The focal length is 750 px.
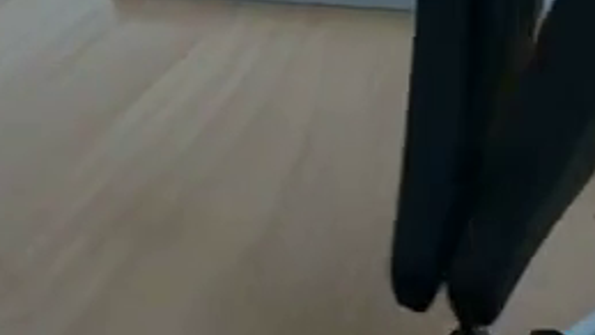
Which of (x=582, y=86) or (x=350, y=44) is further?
(x=350, y=44)

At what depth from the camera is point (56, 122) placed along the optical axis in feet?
0.558

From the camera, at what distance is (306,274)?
0.149 m

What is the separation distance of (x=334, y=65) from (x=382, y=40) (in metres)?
0.025

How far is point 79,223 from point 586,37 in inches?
4.09

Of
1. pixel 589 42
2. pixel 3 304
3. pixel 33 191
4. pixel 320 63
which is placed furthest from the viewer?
pixel 320 63

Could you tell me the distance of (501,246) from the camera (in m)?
0.084

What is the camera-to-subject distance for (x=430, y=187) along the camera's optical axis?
85 millimetres

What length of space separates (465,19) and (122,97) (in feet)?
0.374

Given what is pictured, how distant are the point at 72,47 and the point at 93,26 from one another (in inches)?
0.44

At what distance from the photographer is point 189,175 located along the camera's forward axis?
165 millimetres

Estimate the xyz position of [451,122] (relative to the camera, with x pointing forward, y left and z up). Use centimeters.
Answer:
(8.3, -1.7, 0.5)

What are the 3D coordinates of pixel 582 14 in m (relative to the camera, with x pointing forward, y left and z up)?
(0.078, -0.031, 0.017)

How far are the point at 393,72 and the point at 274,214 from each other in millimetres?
73

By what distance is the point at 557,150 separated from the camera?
0.264 ft

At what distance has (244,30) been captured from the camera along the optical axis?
0.704 feet

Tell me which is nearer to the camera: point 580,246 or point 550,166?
point 550,166

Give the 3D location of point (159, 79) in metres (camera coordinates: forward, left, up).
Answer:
(0.189, 0.031, 0.021)

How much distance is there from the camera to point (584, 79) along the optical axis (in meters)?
0.079

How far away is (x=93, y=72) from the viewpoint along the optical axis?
0.611ft

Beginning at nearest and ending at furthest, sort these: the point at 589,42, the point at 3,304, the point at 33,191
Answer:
the point at 589,42, the point at 3,304, the point at 33,191

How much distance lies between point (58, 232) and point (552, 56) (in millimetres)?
101
